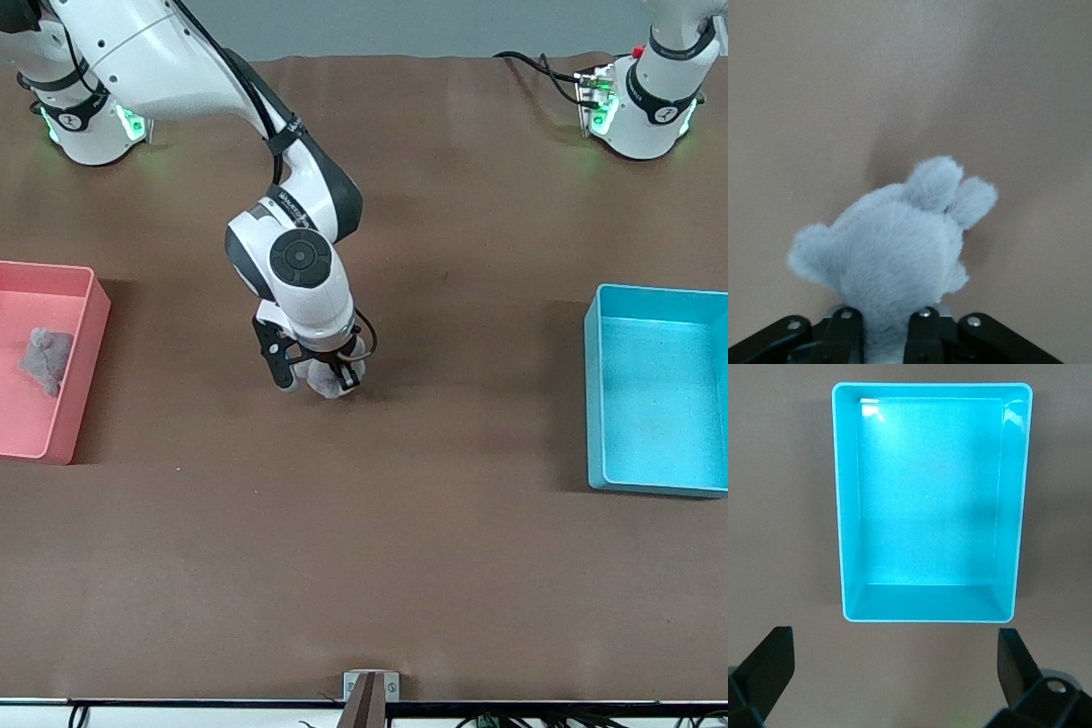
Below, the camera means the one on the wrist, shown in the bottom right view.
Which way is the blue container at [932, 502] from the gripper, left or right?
From what I can see, right.
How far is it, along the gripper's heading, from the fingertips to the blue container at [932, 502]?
39 cm ahead.
